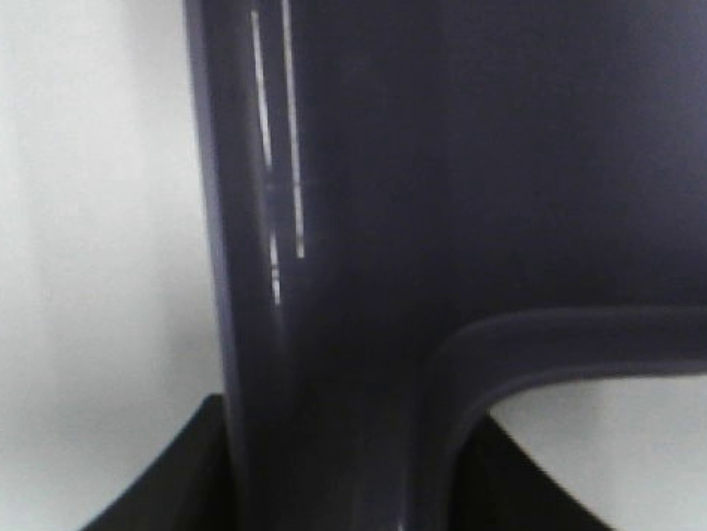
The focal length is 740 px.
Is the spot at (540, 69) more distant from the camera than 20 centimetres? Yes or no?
no
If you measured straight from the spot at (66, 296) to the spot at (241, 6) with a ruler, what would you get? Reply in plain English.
About 5.9 centimetres apart.
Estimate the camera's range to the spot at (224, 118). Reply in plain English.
I'd say 12.4 centimetres.
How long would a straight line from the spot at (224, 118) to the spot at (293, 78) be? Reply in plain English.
Roughly 1.4 centimetres in a straight line.
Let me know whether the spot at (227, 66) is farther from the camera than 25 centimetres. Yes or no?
no
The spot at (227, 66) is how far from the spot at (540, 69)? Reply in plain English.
Approximately 5.3 centimetres.
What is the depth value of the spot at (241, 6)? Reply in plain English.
Estimated at 12.0 centimetres.
